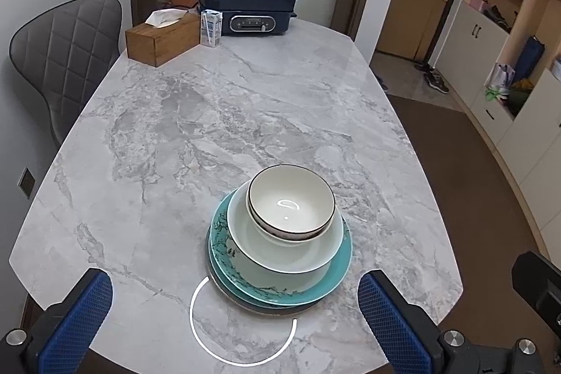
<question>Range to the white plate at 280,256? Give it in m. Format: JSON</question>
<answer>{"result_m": 0.381}</answer>
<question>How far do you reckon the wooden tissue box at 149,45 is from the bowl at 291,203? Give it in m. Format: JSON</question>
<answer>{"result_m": 0.613}</answer>
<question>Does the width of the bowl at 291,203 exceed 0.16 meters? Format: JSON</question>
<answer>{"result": false}</answer>
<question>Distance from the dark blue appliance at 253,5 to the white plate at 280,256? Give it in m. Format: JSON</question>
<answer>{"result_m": 0.839}</answer>
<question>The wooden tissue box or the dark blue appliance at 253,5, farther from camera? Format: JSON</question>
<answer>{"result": "dark blue appliance"}</answer>
